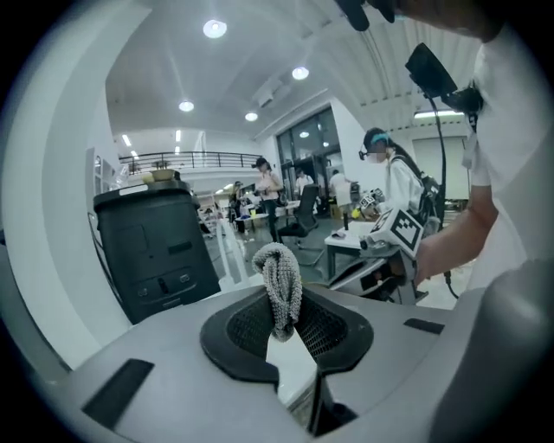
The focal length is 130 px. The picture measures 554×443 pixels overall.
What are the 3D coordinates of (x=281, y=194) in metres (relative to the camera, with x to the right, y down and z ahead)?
(0.015, -0.380, 1.882)

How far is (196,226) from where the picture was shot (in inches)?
25.58

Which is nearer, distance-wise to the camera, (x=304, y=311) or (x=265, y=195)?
(x=304, y=311)

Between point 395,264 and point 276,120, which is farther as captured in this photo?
point 276,120

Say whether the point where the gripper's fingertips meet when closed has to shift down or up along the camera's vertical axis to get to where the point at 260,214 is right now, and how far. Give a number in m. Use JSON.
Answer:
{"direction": "up", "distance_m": 0.148}

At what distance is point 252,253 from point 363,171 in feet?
12.638

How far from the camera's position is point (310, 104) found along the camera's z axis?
12.666 feet

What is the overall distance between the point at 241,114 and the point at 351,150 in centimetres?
448.9

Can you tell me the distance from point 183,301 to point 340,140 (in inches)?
199.41

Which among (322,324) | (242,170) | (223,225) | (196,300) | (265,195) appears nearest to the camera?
(322,324)

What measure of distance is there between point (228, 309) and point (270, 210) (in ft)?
5.977

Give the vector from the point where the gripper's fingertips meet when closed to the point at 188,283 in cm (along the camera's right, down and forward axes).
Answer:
(-48.5, 27.3, 44.6)

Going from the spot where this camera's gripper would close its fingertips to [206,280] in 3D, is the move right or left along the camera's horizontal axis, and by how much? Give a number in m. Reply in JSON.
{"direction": "left", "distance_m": 0.417}

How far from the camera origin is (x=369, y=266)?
166mm

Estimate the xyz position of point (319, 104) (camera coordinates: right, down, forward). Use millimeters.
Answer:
(1388, -4137, 3650)

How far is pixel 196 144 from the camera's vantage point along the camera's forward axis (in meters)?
4.512

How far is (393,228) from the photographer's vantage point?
16.0cm

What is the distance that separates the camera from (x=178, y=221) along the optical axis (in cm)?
54.5

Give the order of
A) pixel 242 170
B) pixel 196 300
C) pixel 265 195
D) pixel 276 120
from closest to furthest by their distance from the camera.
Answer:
pixel 196 300, pixel 265 195, pixel 276 120, pixel 242 170

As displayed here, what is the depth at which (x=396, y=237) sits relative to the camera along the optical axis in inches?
6.06

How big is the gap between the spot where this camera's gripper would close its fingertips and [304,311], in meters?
0.031

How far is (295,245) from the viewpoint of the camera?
2263mm

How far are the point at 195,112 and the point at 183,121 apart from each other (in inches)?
26.94

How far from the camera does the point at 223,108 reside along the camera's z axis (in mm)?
3807

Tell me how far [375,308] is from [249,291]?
8.1 cm

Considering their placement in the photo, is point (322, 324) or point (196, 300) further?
point (196, 300)

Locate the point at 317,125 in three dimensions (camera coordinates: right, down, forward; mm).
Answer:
(1414, -3707, 4334)
